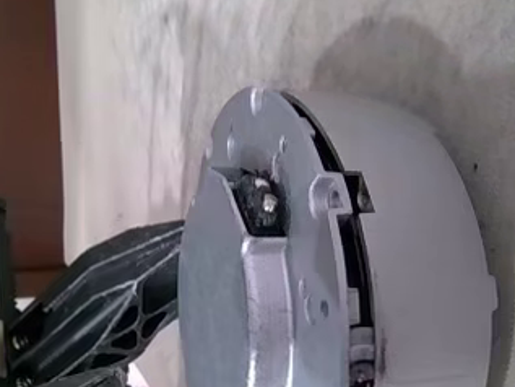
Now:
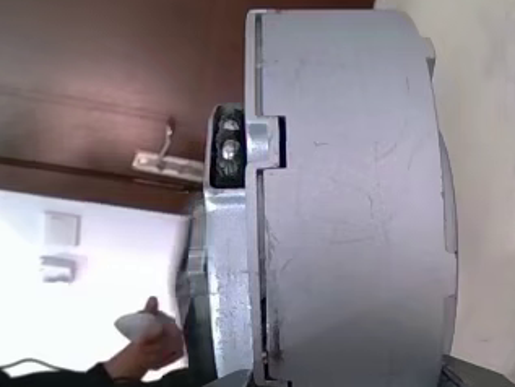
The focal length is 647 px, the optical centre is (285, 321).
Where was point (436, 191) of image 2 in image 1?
moved
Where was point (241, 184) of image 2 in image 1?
on the gripper
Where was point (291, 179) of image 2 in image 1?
moved
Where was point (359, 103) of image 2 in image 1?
moved
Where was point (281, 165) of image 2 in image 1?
moved
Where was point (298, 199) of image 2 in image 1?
moved
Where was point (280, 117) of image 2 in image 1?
moved
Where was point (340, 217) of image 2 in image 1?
moved
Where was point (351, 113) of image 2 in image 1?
moved
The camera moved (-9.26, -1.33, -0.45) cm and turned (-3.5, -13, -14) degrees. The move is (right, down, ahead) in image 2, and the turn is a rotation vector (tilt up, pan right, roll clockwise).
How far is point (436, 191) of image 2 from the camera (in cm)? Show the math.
Match in image 1: it moved, so can't triangulate
Depth ≈ 9.1 cm
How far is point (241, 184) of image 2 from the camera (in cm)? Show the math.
Match in image 1: it moves with the camera, so can't triangulate
Depth ≈ 9.7 cm
